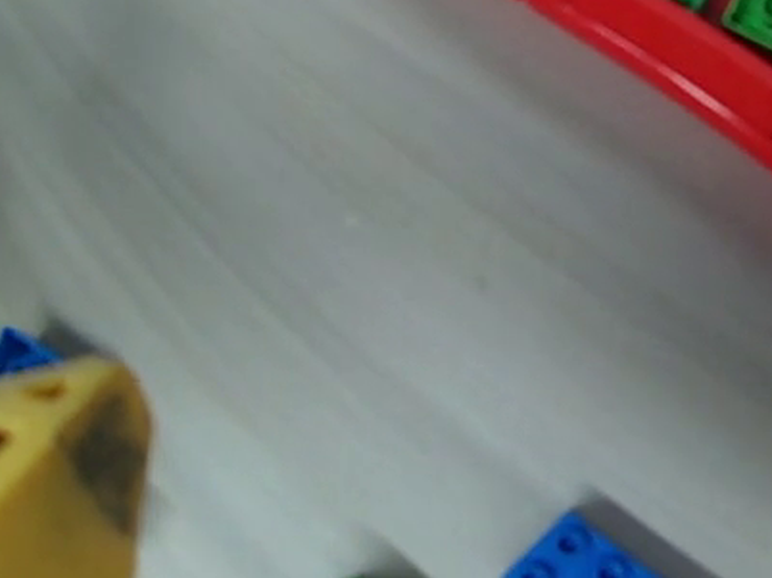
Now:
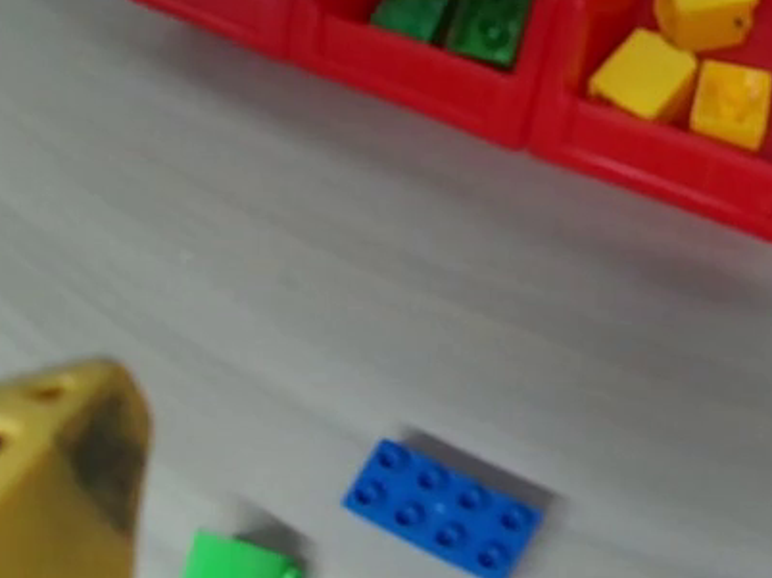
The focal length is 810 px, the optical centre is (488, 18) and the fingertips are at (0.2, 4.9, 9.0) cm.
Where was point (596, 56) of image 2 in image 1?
out of view
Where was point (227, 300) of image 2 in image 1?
[400, 291]
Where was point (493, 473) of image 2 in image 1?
[681, 565]
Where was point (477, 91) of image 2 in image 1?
[762, 100]
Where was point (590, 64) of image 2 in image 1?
out of view
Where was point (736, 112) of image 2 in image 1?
out of view
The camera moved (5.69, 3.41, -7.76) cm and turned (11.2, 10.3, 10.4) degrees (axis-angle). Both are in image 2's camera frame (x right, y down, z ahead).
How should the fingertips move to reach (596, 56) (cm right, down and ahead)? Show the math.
In image 1: out of view, so can't triangulate
Depth by eye ≈ 33.9 cm
Right of the camera = (x - centre x) · depth / focal length = (596 - 488) · 33.9 / 810 = 4.5 cm
Down from the camera = (y - centre y) · depth / focal length = (56 - 18) · 33.9 / 810 = 1.6 cm
Offset = (right, down, depth) - fingertips = (4.5, 1.6, 33.9) - (0.2, 4.9, 9.0) = (4.3, -3.3, 24.9) cm
Is that point where the fingertips would close? no
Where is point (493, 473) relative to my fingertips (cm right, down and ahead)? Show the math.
In image 1: (681, 565)
Lens distortion: too large to triangulate
Depth by eye ≈ 25.9 cm
Right of the camera ≈ 0.2 cm
Down from the camera ≈ 16.6 cm
Offset = (right, down, depth) - fingertips = (0.2, 16.6, 25.9) - (0.2, 4.9, 9.0) = (0.0, 11.7, 16.9) cm
Is that point where the fingertips would close? no
